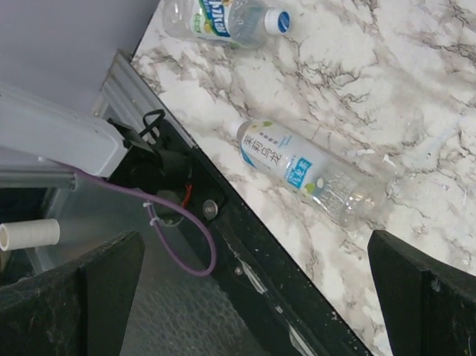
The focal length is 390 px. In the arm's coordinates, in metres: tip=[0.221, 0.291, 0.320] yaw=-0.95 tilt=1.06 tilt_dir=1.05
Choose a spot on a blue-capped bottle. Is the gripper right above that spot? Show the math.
Blue-capped bottle: pixel (225, 16)
Where the gripper would land: (441, 214)
Error right in the picture ≈ -0.232 m
Error up in the picture ≈ 0.247 m
Picture right, in the arm's axes = (cos(yaw), sin(yaw)) = (cos(-0.95), sin(-0.95)) = (0.582, -0.813)
Picture up, in the arm's axes = (-sin(yaw), cos(yaw)) = (0.813, 0.582)
Move = error right × picture right + error up × picture up = -0.232 × (0.582, -0.813) + 0.247 × (0.813, 0.582) = (0.066, 0.332) m
New position = tip + move = (0.221, 0.291) + (0.066, 0.332) = (0.287, 0.623) m
Distance to move = √(0.066² + 0.332²) = 0.338 m
Lined up (within 0.02 m)? 0.338 ≥ 0.02, so no
